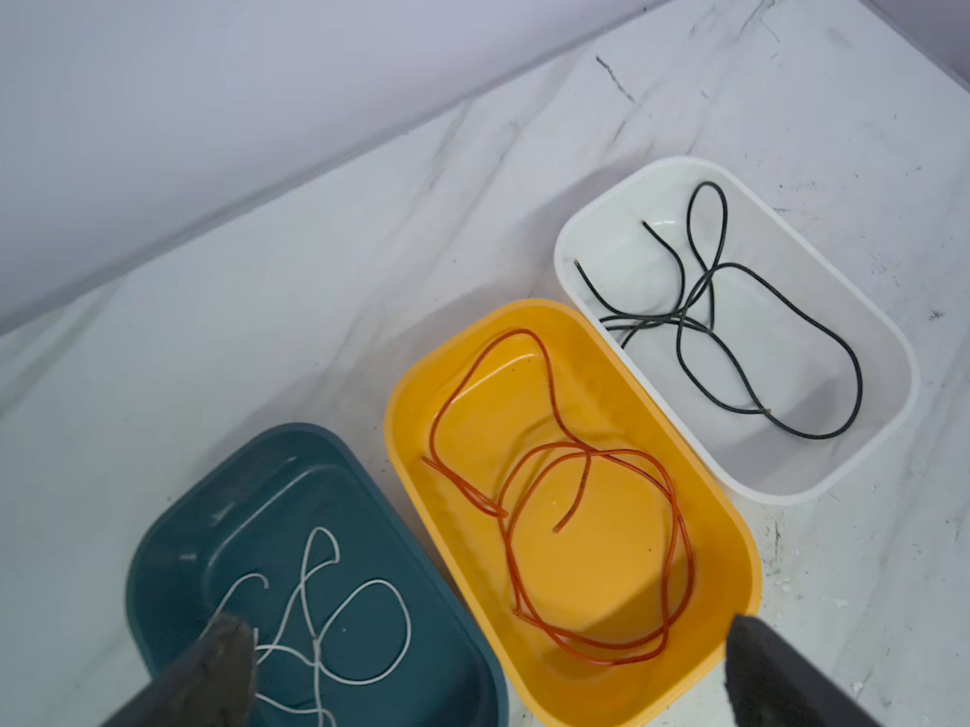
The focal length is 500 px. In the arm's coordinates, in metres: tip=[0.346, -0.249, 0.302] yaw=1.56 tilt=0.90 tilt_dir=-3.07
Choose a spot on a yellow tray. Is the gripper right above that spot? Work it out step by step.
Yellow tray: pixel (592, 564)
Going straight down, the gripper lands at: (528, 622)
Gap right in the picture ≈ 0.048 m
Gap up in the picture ≈ 0.035 m
Picture right, in the arm's axes = (cos(yaw), sin(yaw)) = (cos(1.56), sin(1.56)) = (0.011, 1.000)
Picture up, in the arm's axes = (-sin(yaw), cos(yaw)) = (-1.000, 0.011)
Move = gap right * picture right + gap up * picture up = 0.048 * (0.011, 1.000) + 0.035 * (-1.000, 0.011) = (-0.034, 0.048) m
New position = tip + move = (0.346, -0.249) + (-0.034, 0.048) = (0.312, -0.201) m
Distance to move = sqrt((-0.034)^2 + 0.048^2) = 0.059 m
Lined up (within 0.02 m)? 0.059 >= 0.02, so no
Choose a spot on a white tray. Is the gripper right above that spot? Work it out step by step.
White tray: pixel (779, 467)
Going straight down, the gripper lands at: (528, 622)
Gap right in the picture ≈ 0.191 m
Gap up in the picture ≈ 0.096 m
Picture right, in the arm's axes = (cos(yaw), sin(yaw)) = (cos(1.56), sin(1.56)) = (0.011, 1.000)
Picture up, in the arm's axes = (-sin(yaw), cos(yaw)) = (-1.000, 0.011)
Move = gap right * picture right + gap up * picture up = 0.191 * (0.011, 1.000) + 0.096 * (-1.000, 0.011) = (-0.094, 0.192) m
New position = tip + move = (0.346, -0.249) + (-0.094, 0.192) = (0.252, -0.057) m
Distance to move = sqrt((-0.094)^2 + 0.192^2) = 0.214 m
Lined up (within 0.02 m)? 0.214 >= 0.02, so no
